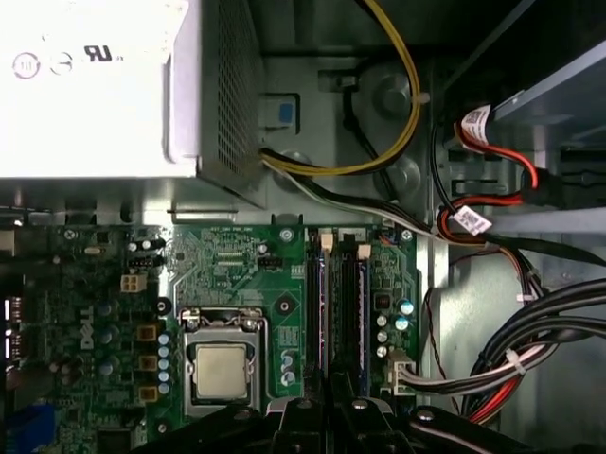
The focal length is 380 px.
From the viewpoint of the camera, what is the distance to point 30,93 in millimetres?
87

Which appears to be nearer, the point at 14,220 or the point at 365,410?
the point at 365,410

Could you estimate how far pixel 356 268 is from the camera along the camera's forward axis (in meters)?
0.216

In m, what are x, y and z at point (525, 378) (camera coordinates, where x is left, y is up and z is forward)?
(-0.149, -0.098, 0.247)

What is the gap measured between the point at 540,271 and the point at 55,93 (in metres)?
0.216

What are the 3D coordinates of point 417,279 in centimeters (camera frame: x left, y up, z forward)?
(-7.2, -2.9, 23.3)

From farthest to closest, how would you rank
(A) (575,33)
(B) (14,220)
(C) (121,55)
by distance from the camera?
(B) (14,220) → (A) (575,33) → (C) (121,55)

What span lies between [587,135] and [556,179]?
0.070m

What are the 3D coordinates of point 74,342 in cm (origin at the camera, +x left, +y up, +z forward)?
(14.0, -6.8, 22.8)

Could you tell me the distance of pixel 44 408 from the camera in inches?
8.87

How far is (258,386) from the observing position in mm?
223

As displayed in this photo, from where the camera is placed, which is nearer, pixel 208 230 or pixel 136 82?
pixel 136 82

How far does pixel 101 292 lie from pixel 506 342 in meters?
0.227

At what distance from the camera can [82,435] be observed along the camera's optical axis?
0.748 ft

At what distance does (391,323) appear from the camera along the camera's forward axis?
8.68 inches

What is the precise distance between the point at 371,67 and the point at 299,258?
12.9 centimetres

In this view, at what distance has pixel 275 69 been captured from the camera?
0.783 ft

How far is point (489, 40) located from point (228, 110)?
13.3 cm

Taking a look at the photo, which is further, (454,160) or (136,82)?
(454,160)

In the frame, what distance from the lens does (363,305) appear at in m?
0.212

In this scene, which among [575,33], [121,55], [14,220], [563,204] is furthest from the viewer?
[14,220]

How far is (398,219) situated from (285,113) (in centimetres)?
9.7

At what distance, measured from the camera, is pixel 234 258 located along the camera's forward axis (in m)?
0.228
